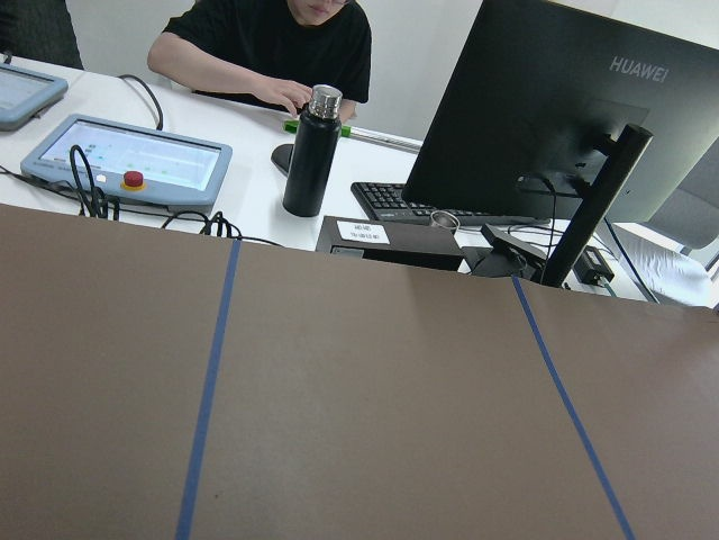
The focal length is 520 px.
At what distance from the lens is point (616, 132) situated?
788 mm

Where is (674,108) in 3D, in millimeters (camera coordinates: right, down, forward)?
(481, -244, 789)

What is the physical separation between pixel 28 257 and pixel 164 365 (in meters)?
0.21

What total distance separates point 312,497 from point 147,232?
1.248 ft

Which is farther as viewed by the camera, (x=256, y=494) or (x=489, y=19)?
(x=489, y=19)

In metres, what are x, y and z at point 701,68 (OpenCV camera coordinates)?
(0.499, -0.292, 0.753)

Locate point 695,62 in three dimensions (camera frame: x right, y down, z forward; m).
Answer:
(0.485, -0.297, 0.744)

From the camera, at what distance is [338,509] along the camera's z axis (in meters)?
0.43

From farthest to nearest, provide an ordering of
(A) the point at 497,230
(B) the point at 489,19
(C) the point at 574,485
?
1. (A) the point at 497,230
2. (B) the point at 489,19
3. (C) the point at 574,485

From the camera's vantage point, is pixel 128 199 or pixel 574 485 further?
pixel 128 199

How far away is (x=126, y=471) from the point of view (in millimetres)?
409

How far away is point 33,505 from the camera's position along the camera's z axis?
37.3 cm

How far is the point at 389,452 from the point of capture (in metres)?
0.48

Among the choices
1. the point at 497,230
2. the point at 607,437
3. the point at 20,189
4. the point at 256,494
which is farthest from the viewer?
the point at 497,230

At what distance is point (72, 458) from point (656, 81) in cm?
84.6

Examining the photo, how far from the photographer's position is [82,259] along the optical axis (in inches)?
22.49

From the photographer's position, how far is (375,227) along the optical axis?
33.06 inches

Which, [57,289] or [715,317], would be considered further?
[715,317]

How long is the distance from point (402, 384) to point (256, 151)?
0.69 m

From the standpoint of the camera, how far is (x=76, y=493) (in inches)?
15.24

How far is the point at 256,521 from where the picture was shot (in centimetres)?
40.6

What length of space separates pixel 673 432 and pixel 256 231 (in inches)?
25.59

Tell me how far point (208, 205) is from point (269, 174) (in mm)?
197
